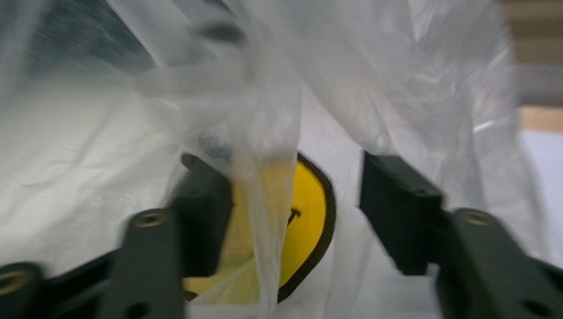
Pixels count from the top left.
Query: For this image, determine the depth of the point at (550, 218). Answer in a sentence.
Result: Looking through the camera, the point at (550, 218) is about 21.8 cm away.
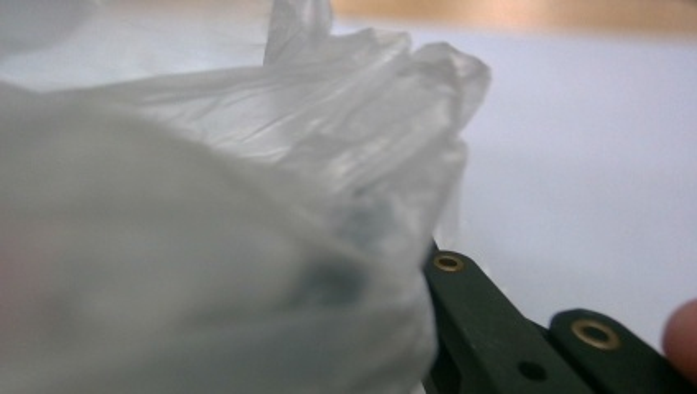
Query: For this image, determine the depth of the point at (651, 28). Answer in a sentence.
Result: Looking through the camera, the point at (651, 28) is about 25.3 cm away.
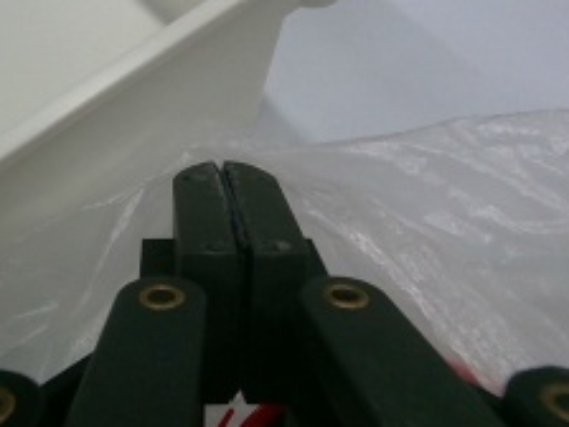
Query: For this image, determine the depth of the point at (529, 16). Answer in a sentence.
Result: Looking through the camera, the point at (529, 16) is about 23.2 cm away.
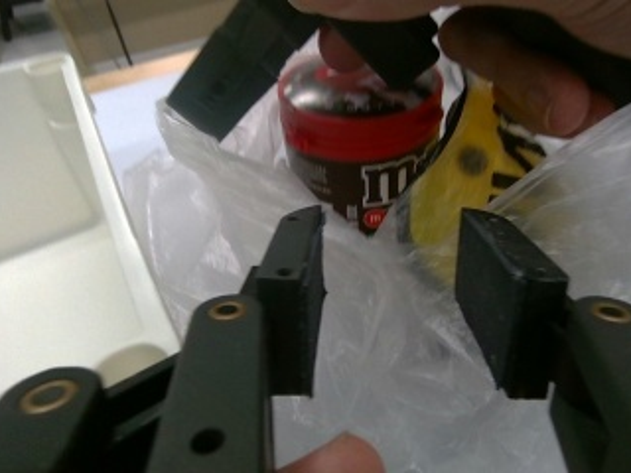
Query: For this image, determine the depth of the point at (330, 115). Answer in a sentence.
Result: Looking through the camera, the point at (330, 115) is about 14.9 cm away.
